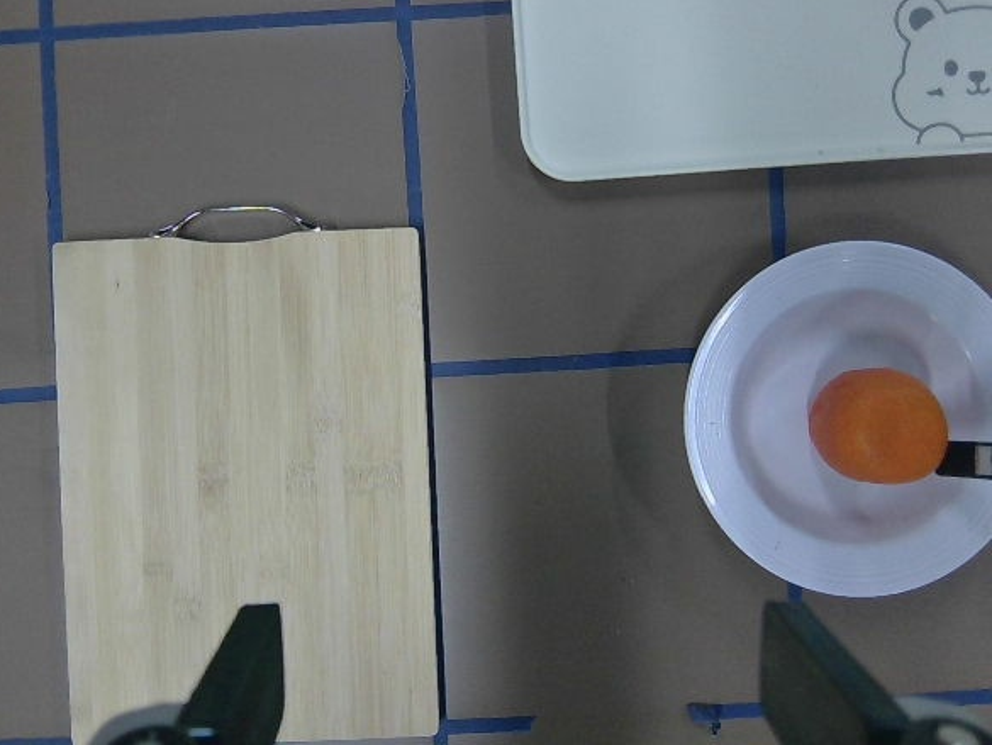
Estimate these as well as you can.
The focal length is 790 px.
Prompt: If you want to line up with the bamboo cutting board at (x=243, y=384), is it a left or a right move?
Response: left

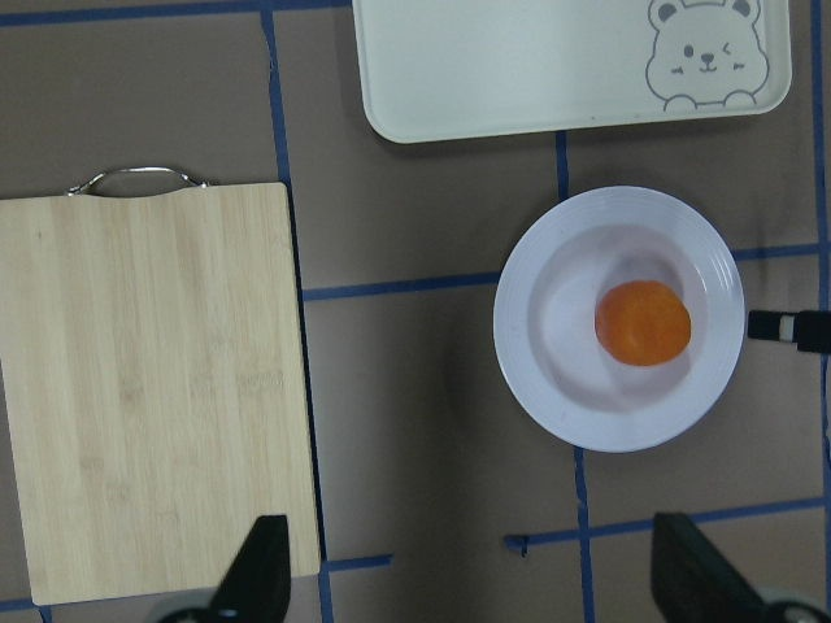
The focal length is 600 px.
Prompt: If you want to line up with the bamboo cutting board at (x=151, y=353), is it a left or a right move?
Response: left

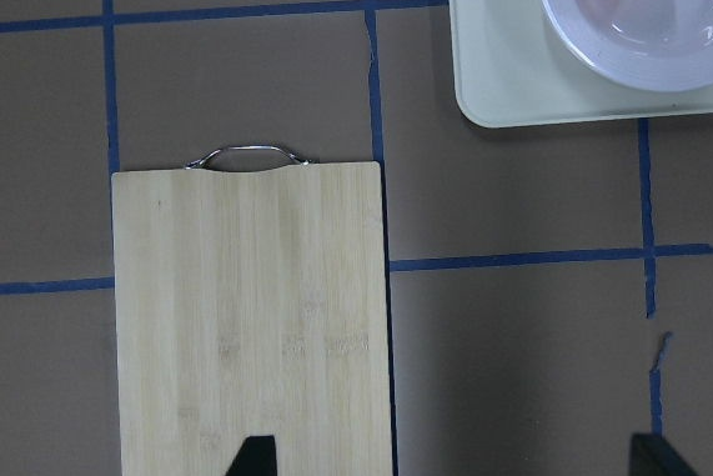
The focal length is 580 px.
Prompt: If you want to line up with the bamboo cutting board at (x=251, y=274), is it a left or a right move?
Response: left

